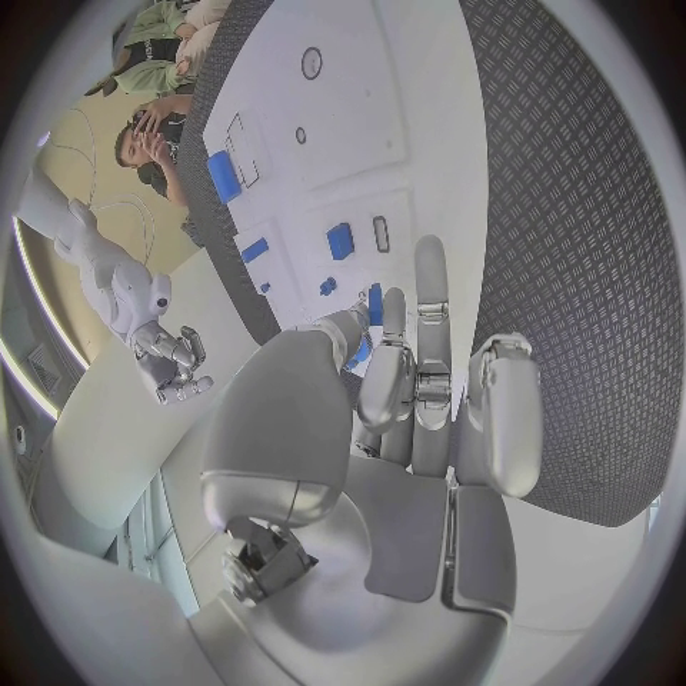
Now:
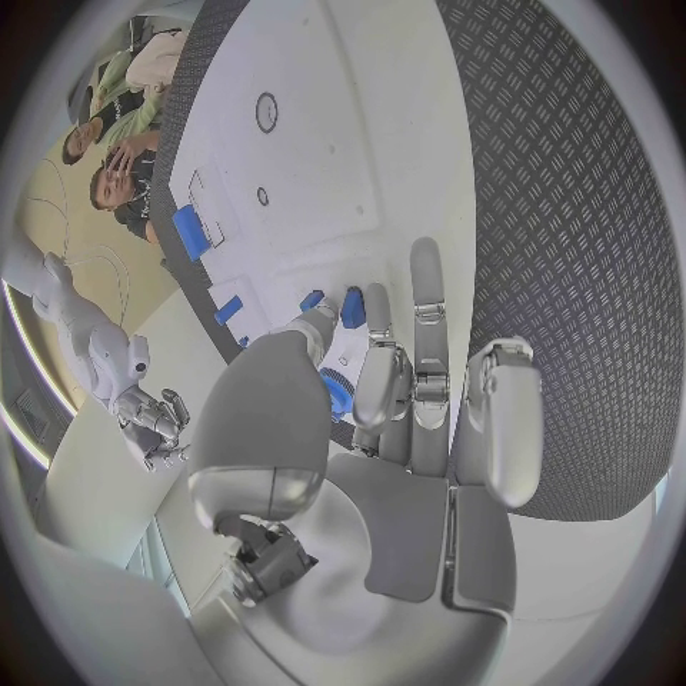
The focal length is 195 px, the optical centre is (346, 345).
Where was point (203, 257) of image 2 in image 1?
[231, 205]
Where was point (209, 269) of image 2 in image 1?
[236, 218]
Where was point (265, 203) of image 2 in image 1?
[302, 142]
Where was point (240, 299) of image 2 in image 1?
[266, 241]
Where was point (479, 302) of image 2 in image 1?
[494, 241]
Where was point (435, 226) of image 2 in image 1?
[454, 162]
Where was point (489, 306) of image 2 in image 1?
[504, 246]
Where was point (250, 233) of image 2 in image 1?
[284, 173]
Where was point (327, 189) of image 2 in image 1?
[362, 128]
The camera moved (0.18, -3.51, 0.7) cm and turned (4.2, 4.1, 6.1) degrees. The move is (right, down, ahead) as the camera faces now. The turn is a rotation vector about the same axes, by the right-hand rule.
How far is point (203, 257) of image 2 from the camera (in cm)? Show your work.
In image 1: (231, 205)
Lens distortion: too large to triangulate
Estimated depth ~ 26.5 cm
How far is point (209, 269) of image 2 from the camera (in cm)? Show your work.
In image 1: (236, 218)
Lens distortion: too large to triangulate
Estimated depth ~ 27.1 cm
